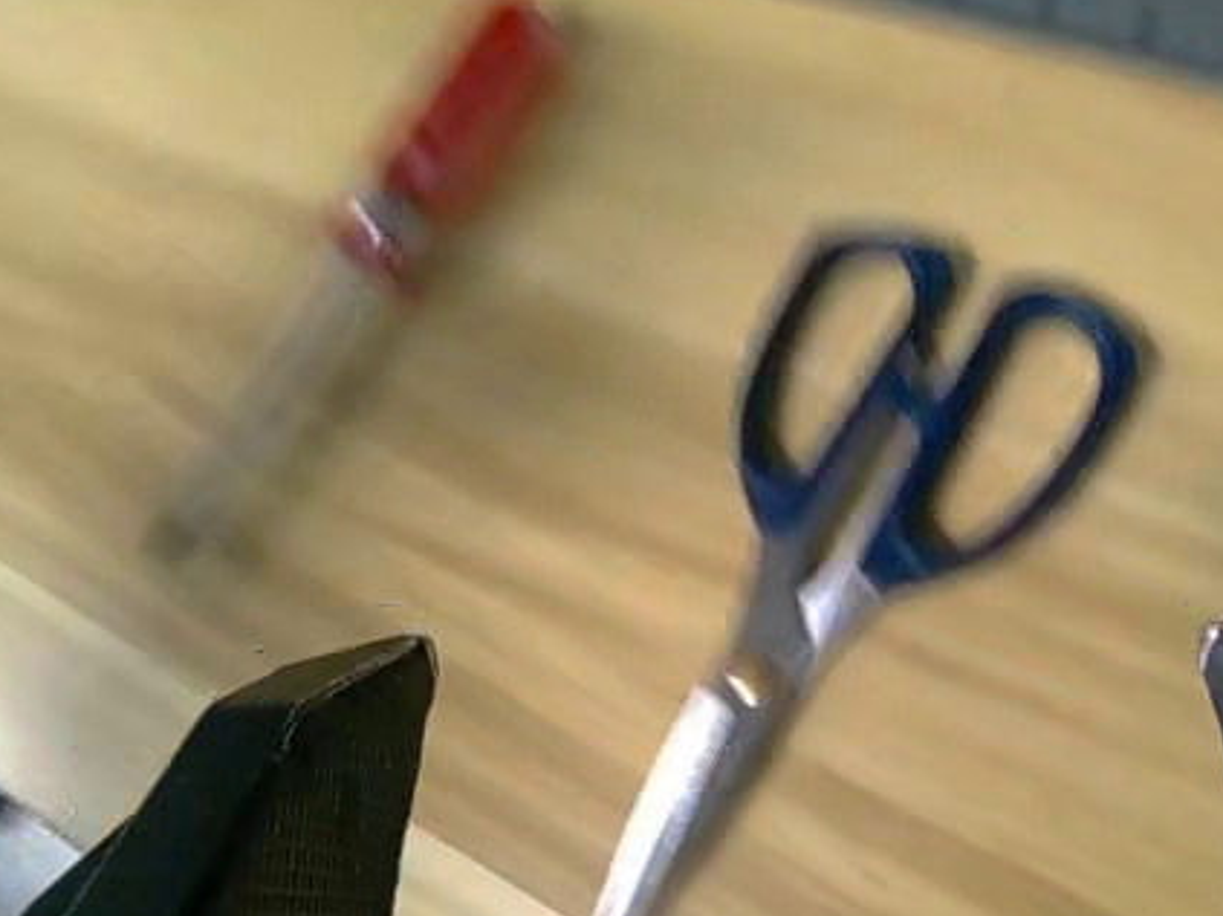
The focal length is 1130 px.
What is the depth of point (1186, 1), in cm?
25.3
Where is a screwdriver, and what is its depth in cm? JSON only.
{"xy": [446, 151], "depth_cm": 31.3}
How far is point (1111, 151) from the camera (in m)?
0.265
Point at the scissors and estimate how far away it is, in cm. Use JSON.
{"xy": [851, 536], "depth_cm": 25.4}
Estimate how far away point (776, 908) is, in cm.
23.6
